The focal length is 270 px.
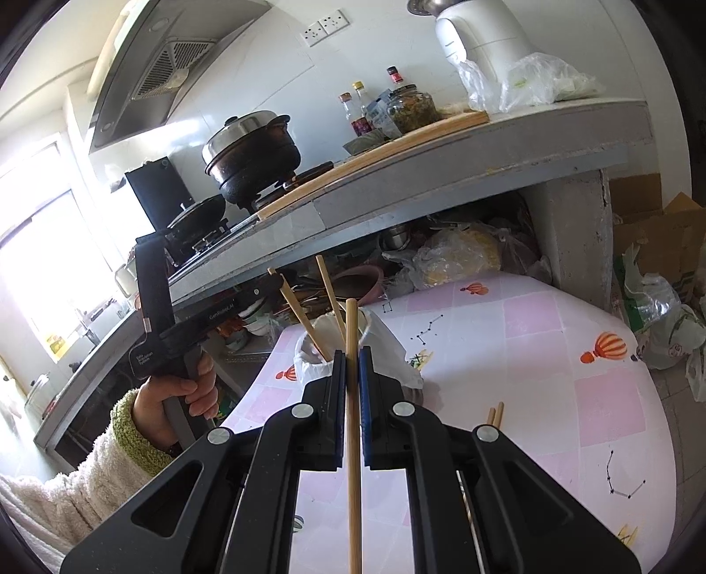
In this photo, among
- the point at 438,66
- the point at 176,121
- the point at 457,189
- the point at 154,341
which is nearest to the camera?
the point at 154,341

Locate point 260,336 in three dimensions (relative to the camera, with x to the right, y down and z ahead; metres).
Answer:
(-0.364, 0.184, 1.055)

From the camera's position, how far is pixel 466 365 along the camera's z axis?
37.5 centimetres

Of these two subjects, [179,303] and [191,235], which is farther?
[191,235]

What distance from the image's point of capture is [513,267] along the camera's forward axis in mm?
552

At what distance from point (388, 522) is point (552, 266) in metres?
0.54

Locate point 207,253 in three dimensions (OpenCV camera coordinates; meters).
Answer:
(-0.409, -0.110, 0.697)

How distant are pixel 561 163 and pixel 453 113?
0.39 metres

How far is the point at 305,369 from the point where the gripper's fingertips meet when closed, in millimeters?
180

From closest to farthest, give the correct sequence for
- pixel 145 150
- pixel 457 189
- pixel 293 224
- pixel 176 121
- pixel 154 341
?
pixel 154 341
pixel 457 189
pixel 293 224
pixel 176 121
pixel 145 150

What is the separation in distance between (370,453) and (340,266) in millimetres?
913

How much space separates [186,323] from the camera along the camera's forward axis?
0.609ft

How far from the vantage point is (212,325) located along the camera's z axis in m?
0.20

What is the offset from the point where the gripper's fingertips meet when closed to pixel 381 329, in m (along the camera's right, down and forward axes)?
(0.034, 0.007, 0.177)

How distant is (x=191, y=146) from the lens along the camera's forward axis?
1068 mm

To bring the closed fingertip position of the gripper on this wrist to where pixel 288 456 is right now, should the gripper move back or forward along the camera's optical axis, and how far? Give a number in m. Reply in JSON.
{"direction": "back", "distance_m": 0.069}

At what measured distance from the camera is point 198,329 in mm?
192

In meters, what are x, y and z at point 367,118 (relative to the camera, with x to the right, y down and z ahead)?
(0.057, -0.557, 0.750)

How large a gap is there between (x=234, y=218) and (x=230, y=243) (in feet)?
2.50

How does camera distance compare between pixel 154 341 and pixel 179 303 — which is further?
pixel 179 303

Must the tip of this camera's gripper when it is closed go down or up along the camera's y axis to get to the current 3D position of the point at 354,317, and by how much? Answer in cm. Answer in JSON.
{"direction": "up", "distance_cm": 2.4}

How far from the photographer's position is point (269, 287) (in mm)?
278

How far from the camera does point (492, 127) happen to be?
273mm

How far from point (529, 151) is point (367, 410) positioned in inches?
14.89

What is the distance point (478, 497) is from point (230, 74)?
1337 mm

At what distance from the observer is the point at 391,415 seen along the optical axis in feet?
0.25
